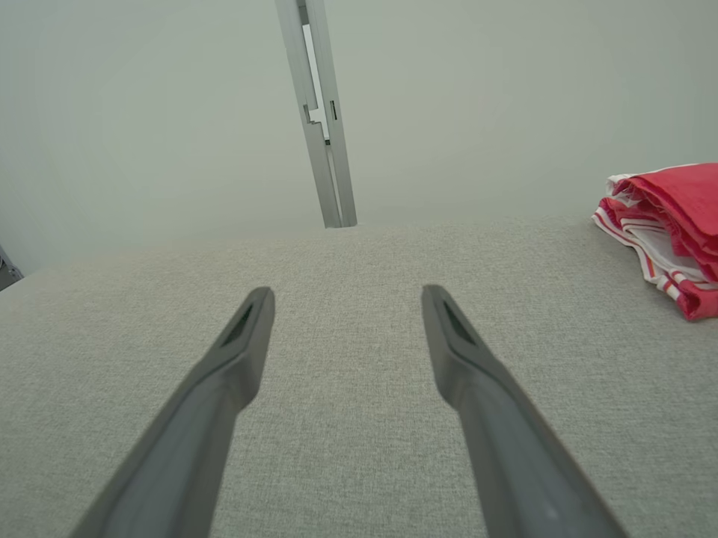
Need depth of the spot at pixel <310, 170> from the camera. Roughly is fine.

790 mm.

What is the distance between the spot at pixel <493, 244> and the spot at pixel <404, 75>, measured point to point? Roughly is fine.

435 mm.

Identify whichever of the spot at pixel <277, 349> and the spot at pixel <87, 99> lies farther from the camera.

The spot at pixel <87, 99>.

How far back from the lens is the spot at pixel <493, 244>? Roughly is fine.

396 mm.

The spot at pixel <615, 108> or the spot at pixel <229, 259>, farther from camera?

The spot at pixel <615, 108>.

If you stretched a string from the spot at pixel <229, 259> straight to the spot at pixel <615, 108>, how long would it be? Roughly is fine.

701 mm.

